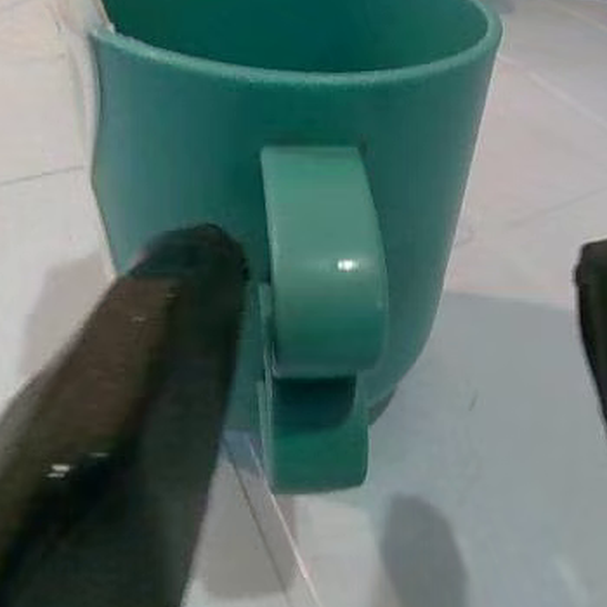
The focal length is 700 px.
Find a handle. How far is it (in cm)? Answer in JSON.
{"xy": [326, 300], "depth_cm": 8.9}
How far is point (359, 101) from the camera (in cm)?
10.7
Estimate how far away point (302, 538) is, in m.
0.146
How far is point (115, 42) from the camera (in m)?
0.110
